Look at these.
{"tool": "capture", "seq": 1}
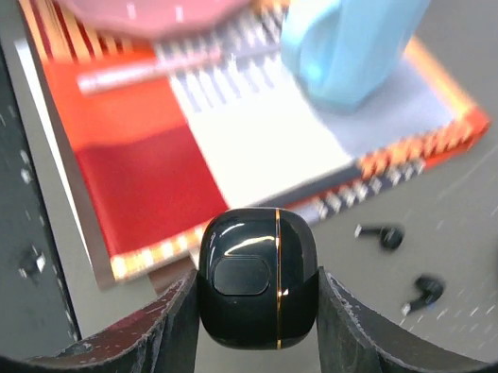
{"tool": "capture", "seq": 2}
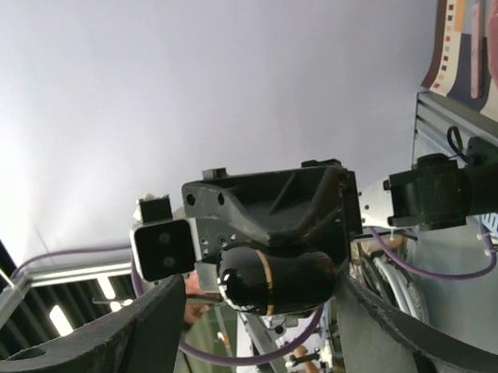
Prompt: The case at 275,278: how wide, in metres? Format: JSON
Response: {"answer_m": 0.021}

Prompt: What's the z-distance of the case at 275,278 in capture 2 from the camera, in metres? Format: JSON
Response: {"answer_m": 0.133}

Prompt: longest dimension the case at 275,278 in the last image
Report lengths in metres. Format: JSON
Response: {"answer_m": 0.044}

